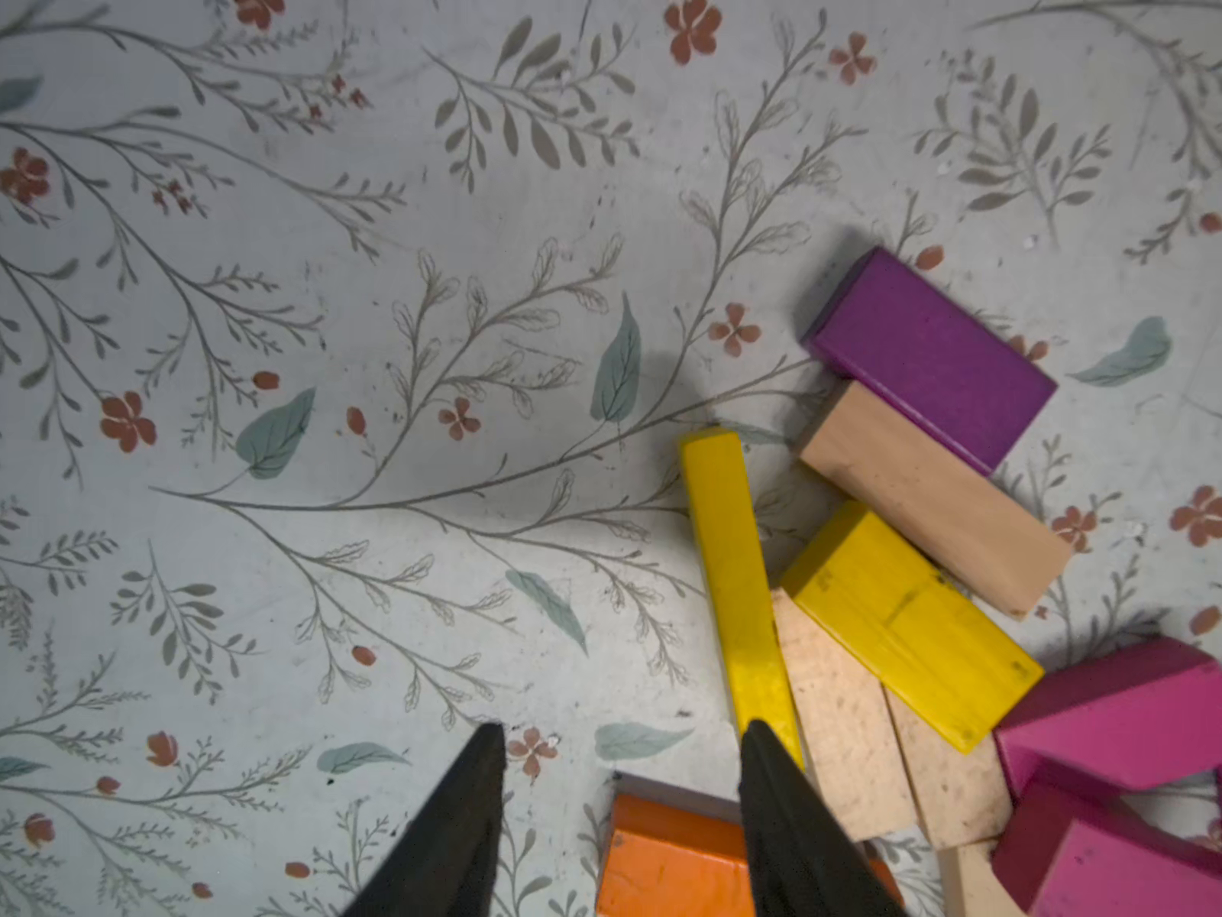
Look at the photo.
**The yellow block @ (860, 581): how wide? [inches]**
1.1 inches

